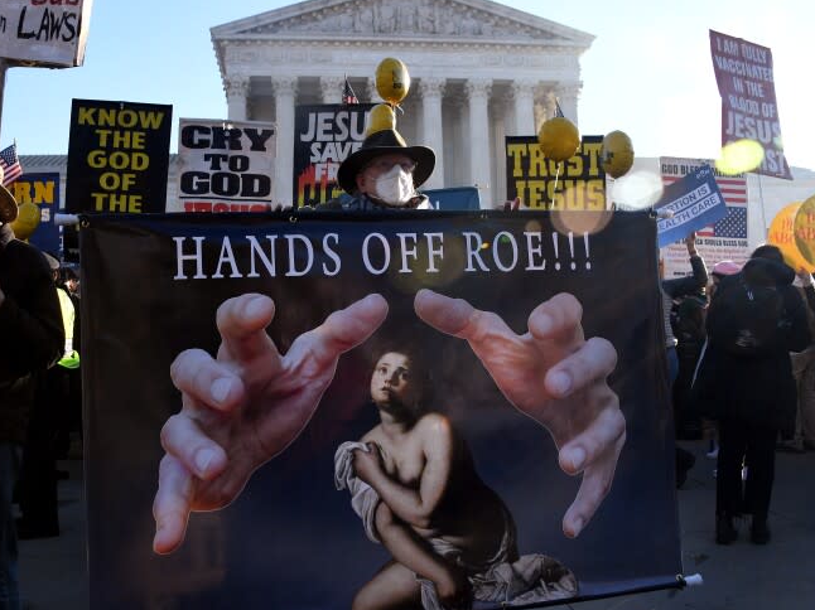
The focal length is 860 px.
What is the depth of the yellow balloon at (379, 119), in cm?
476.8
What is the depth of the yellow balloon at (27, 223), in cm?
718.8
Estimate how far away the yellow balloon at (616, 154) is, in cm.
498.4
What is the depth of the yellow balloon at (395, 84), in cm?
594.5
